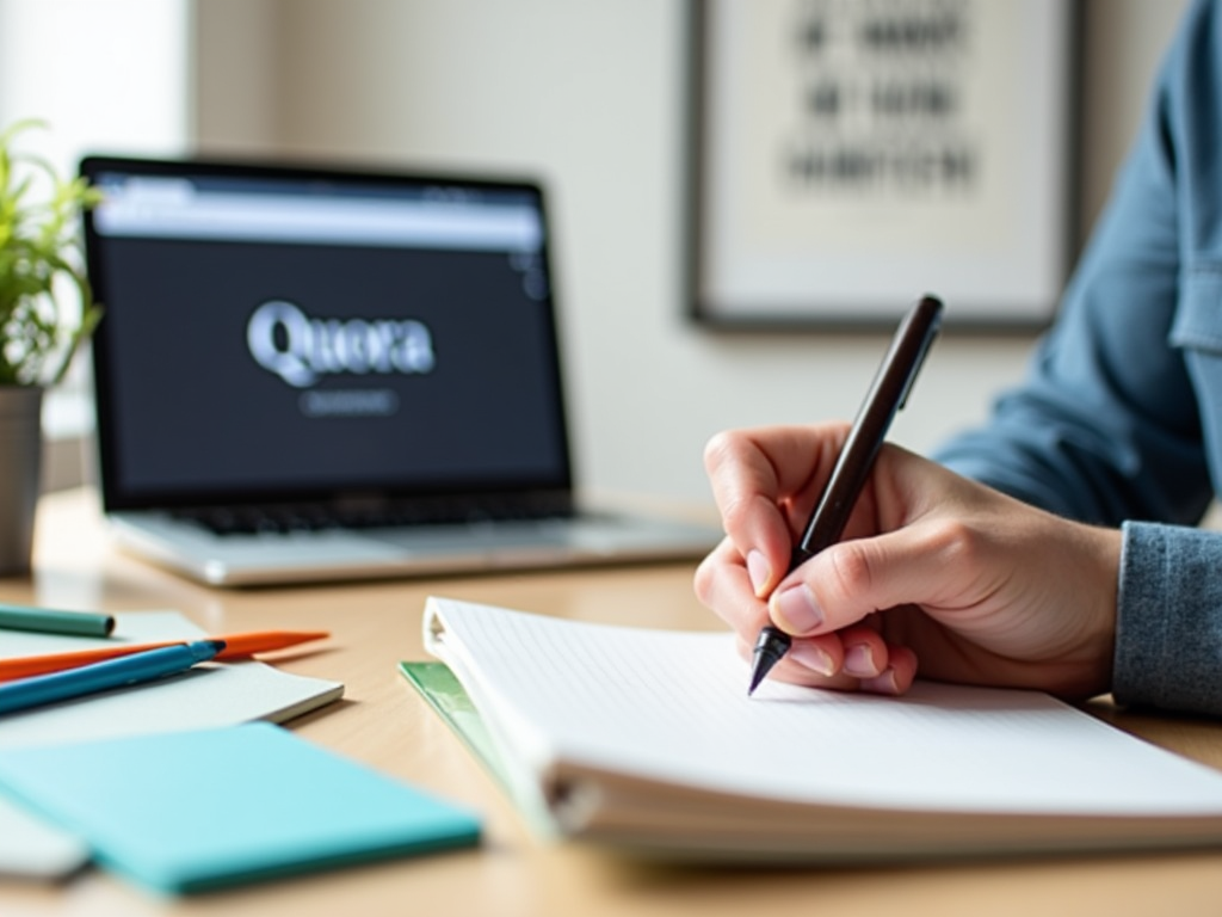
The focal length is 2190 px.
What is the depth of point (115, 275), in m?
1.096
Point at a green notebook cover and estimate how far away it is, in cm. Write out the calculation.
Pixel: (471, 732)
Edges: (417, 663), (550, 835)
Apparent size = sqrt((550 - 417)^2 + (835 - 663)^2) = 217 px
Real size ≈ 7.4 cm
Depth = focal length * real size / apparent size = 2190 * 7.4 / 217 = 74.7 cm
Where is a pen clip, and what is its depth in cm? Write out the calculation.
Pixel: (919, 359)
Edges: (899, 410), (939, 312)
Apparent size = sqrt((939 - 899)^2 + (410 - 312)^2) = 106 px
Real size ≈ 4.0 cm
Depth = focal length * real size / apparent size = 2190 * 4.0 / 106 = 82.6 cm
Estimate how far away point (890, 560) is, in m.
0.750
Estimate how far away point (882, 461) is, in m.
0.817
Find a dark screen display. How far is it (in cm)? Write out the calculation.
Pixel: (321, 368)
Edges: (98, 361), (556, 379)
Apparent size = sqrt((556 - 98)^2 + (379 - 361)^2) = 458 px
Real size ≈ 24.2 cm
Depth = focal length * real size / apparent size = 2190 * 24.2 / 458 = 115.7 cm
